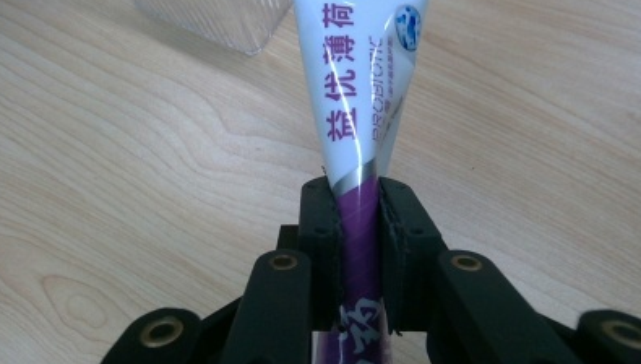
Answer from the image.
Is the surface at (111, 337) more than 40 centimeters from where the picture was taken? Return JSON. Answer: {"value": false}
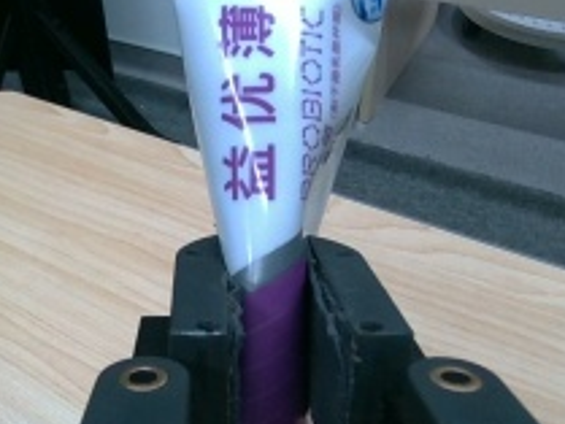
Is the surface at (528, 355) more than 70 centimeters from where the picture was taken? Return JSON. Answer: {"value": false}
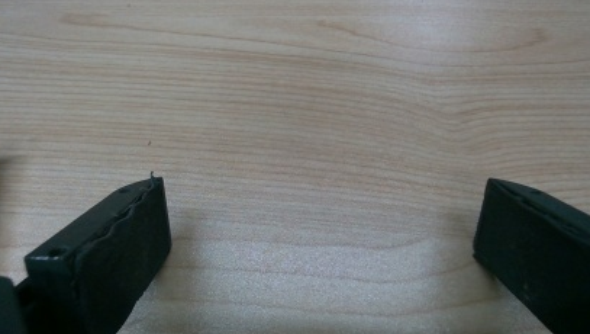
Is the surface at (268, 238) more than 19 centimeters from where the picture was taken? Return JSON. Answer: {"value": false}
